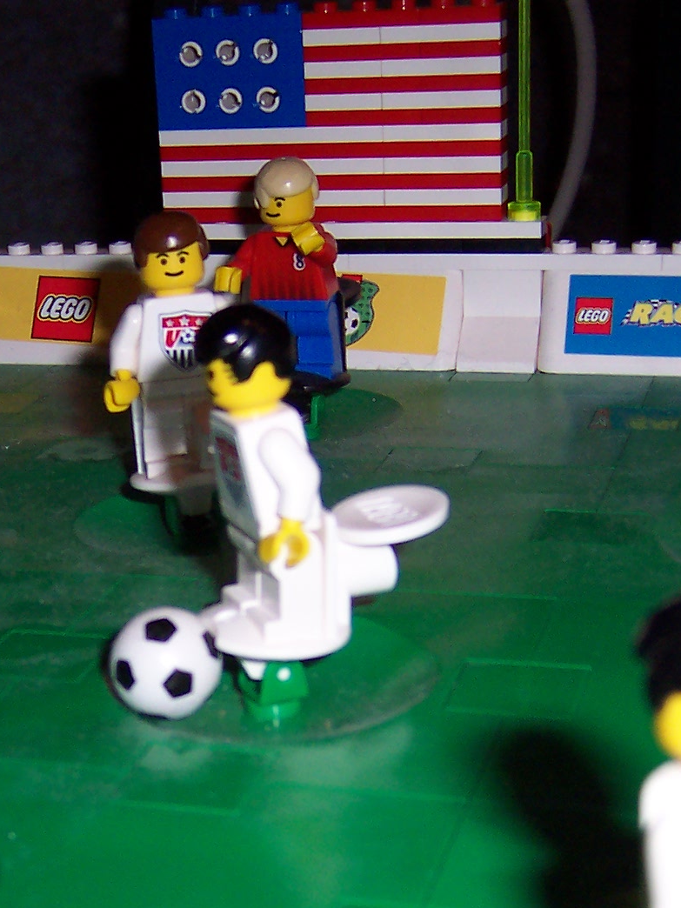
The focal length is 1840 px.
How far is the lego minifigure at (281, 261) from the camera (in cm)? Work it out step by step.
Edges: (282, 157), (311, 392)
True size ≈ 4.6 cm
Size in the image = √((311 - 282)² + (392 - 157)²) = 237 px
Depth = focal length × true size / size in the image = 1840 × 4.6 / 237 = 35.7 cm
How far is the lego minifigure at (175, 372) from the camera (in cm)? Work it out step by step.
Edges: (195, 219), (167, 516)
True size ≈ 4.9 cm
Size in the image = √((195 - 167)² + (516 - 219)²) = 298 px
Depth = focal length × true size / size in the image = 1840 × 4.9 / 298 = 30.3 cm
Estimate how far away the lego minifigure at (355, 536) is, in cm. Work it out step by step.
Edges: (259, 302), (259, 715)
True size ≈ 5.1 cm
Size in the image = 715 - 302 = 413 px
Depth = focal length × true size / size in the image = 1840 × 5.1 / 413 = 22.7 cm
